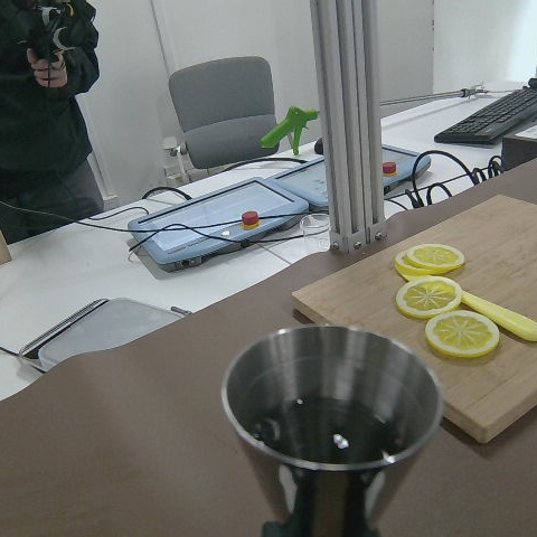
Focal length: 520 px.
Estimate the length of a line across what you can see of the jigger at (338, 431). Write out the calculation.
True span ≈ 5.3 cm
Endpoints: (236, 431), (434, 431)
Span in the image = 434 - 236 = 198 px
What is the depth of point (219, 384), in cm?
45.3
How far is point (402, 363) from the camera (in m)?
0.161
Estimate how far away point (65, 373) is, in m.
0.485
